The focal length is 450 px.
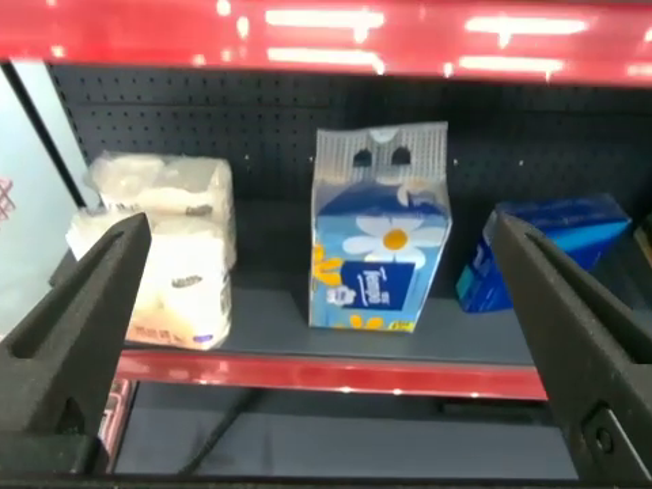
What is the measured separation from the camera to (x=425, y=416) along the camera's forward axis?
91.3 cm

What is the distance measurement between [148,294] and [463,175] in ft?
1.603

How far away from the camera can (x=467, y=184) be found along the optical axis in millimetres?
718

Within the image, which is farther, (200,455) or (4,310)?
(4,310)

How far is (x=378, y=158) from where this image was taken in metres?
0.453

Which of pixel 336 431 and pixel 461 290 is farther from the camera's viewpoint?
pixel 336 431

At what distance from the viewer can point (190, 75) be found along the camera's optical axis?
57.9 cm

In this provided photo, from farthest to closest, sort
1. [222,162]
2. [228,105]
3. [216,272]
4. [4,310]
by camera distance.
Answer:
[4,310] → [228,105] → [222,162] → [216,272]

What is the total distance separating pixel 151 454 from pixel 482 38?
875 millimetres

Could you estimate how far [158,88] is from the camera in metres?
0.593

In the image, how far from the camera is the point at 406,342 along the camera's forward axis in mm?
575

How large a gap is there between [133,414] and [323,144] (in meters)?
0.731

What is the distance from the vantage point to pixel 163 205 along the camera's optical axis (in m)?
0.510

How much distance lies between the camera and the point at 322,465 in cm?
84.3

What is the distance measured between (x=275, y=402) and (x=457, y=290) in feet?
1.548

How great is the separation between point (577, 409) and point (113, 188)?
1.664 ft

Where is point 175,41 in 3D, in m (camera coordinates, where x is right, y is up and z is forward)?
(-0.085, 0.116, 0.251)

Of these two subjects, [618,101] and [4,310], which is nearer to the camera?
[618,101]

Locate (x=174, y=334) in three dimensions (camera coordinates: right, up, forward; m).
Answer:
(-0.180, -0.108, 0.523)

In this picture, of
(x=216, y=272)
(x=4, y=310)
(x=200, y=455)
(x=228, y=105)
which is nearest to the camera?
(x=216, y=272)

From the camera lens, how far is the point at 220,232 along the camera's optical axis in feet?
1.546

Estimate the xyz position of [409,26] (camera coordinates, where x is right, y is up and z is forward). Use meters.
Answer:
(0.046, 0.120, 0.253)

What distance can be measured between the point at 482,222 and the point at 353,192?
337 mm
